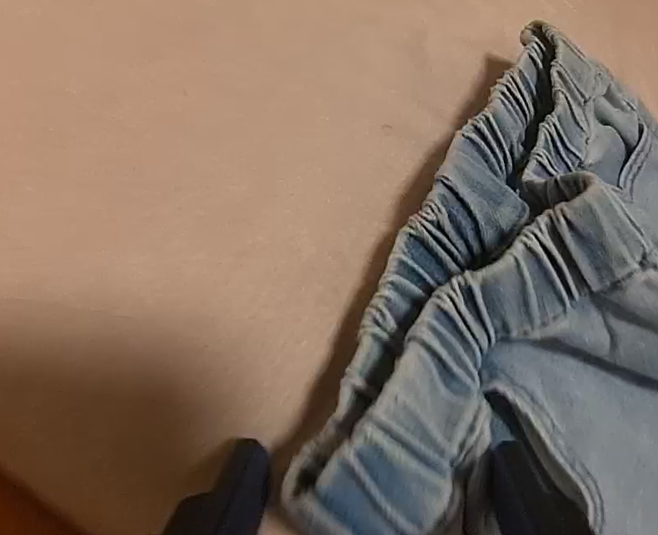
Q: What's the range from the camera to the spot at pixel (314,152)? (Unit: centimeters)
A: 16.6 centimetres
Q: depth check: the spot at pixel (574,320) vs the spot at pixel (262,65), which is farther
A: the spot at pixel (262,65)
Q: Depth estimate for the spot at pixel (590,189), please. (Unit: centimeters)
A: 13.9 centimetres
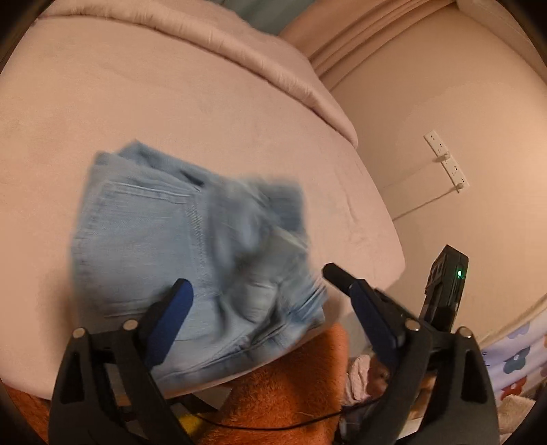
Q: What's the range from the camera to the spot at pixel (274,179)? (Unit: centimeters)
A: 35.2 centimetres
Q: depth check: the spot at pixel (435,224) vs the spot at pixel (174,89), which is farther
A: the spot at pixel (435,224)
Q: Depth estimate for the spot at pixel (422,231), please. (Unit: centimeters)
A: 99.2 centimetres
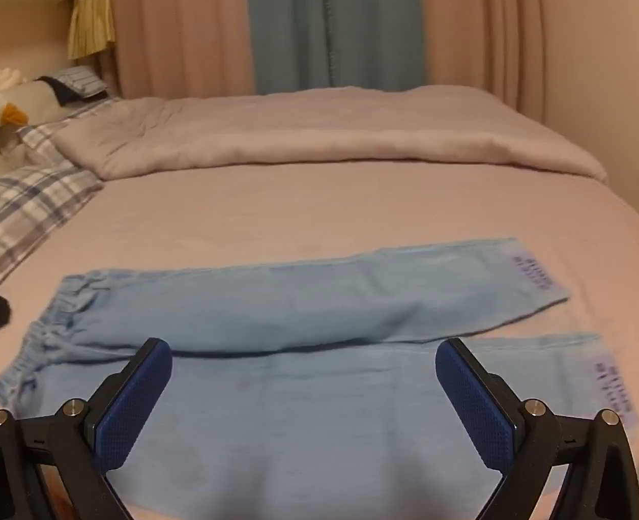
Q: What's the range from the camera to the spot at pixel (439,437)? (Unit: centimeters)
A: 22.5 centimetres
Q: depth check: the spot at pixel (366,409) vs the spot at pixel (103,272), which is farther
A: the spot at pixel (103,272)
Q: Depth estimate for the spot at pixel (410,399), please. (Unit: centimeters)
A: 25.7 centimetres
